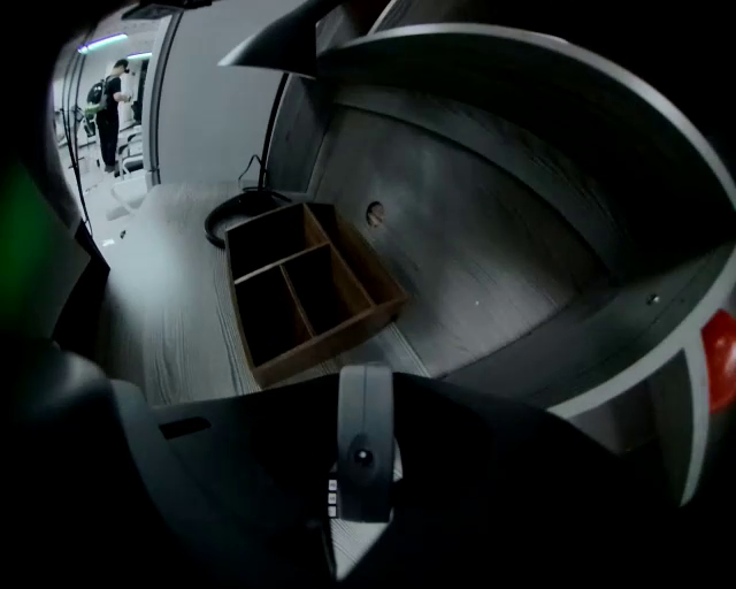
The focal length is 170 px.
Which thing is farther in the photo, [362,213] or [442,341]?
[362,213]

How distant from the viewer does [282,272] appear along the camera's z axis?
0.539 feet

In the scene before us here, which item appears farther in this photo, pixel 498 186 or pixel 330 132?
pixel 330 132

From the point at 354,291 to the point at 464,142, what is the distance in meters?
0.231

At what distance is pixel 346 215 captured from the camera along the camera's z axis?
1.222 feet

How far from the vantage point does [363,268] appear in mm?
227

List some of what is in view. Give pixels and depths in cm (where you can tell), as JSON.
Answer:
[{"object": "wooden box", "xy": [307, 288], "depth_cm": 20.8}, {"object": "grey desk", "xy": [173, 310]}]

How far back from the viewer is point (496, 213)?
6.44 inches

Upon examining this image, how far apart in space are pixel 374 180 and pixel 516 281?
0.930ft

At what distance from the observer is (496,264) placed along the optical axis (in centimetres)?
17.6

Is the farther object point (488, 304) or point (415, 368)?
point (415, 368)

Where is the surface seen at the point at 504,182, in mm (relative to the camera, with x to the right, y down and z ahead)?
(147, -120, 146)

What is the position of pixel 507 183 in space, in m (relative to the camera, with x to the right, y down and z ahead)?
(0.150, -0.118, 0.144)

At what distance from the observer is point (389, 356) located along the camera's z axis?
253 mm

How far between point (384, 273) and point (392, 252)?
0.106m

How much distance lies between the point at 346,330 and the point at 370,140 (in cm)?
34.8

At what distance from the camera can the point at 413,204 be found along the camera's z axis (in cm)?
24.4

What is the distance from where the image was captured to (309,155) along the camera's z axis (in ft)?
1.329
